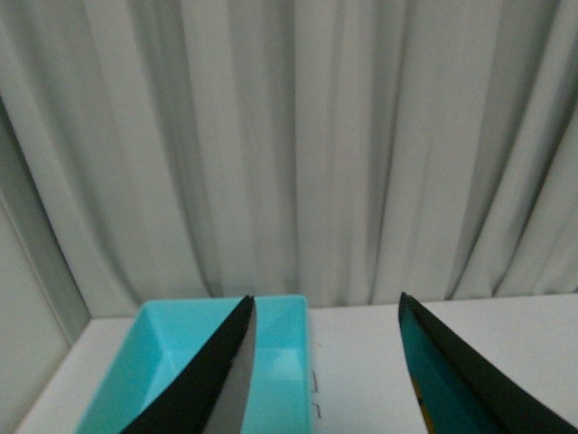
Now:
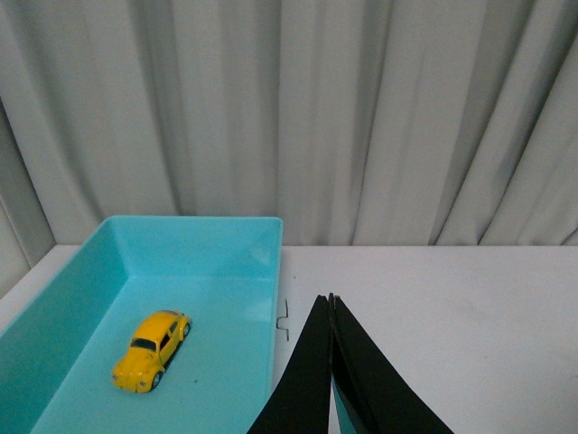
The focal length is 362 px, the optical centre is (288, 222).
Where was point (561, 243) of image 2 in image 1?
[574, 291]
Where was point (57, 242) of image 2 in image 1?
[92, 317]
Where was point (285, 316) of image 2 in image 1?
[315, 390]
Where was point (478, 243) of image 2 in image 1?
[493, 296]
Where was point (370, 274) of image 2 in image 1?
[392, 336]
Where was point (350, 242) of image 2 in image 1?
[369, 301]
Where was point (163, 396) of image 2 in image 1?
out of view
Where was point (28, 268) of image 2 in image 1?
[68, 346]
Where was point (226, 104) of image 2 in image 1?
[248, 194]
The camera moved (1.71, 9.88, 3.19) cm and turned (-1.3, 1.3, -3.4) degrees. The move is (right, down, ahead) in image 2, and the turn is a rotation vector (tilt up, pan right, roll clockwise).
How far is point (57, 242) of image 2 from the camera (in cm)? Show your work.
Same point in image 1: (92, 317)
Lens distortion: small
With the camera's turn undone = (92, 317) rotated by (1.3, -1.3, 3.4) degrees = (77, 297)
Shift in y = 297 - 242 = 55 px
Pixels from centre = 297 - 222 = 75 px
Depth = (focal length · move down - pixels from centre · move ahead) / shift = (362 · 9.88 - 75 · 3.19) / 55 = (3576.56 - 239.25) / 55 = 3337.31 / 55 = 60.7 cm
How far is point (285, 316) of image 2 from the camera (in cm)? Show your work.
Same point in image 1: (315, 390)
Lens distortion: small
With the camera's turn undone = (315, 390) rotated by (1.3, -1.3, 3.4) degrees = (297, 381)
Shift in y = 381 - 316 = 65 px
Pixels from centre = 381 - 222 = 159 px
Depth = (focal length · move down - pixels from centre · move ahead) / shift = (362 · 9.88 - 159 · 3.19) / 65 = (3576.56 - 507.21) / 65 = 3069.35 / 65 = 47.2 cm
